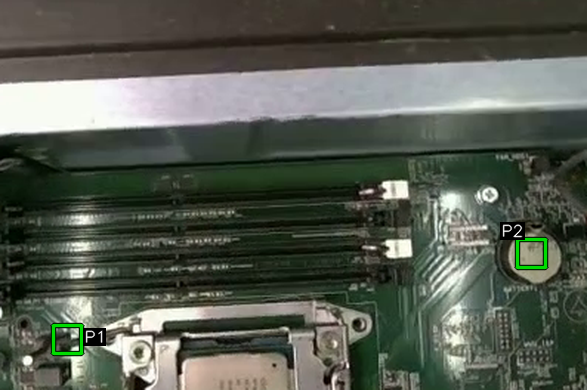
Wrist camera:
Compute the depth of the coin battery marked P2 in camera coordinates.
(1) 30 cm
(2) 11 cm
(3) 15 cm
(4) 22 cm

4

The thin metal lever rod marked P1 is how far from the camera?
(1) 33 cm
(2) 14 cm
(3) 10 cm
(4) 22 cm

4

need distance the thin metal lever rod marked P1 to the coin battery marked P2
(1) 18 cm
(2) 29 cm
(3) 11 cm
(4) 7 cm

1

